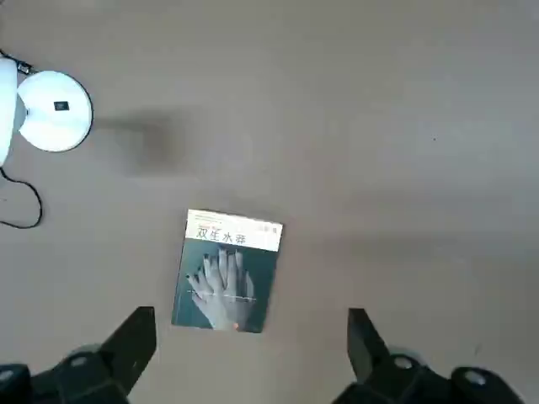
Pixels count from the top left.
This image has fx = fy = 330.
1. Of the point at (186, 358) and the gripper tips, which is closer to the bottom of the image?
the point at (186, 358)
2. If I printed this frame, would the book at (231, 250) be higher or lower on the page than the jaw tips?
higher
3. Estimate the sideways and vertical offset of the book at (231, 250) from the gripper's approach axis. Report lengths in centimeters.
left by 6.9 cm, then down by 7.9 cm
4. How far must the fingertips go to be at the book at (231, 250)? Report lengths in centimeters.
42.4 cm
